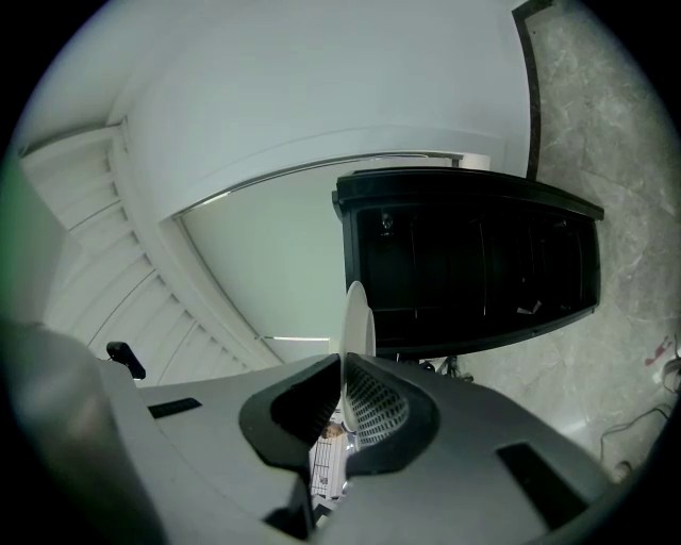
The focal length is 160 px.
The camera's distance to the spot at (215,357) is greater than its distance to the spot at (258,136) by 3.3 feet.
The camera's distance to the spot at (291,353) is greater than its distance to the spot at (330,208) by 4.4 feet.
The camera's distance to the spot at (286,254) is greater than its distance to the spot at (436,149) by 2.3 feet.
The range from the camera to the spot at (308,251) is 4.0 feet.
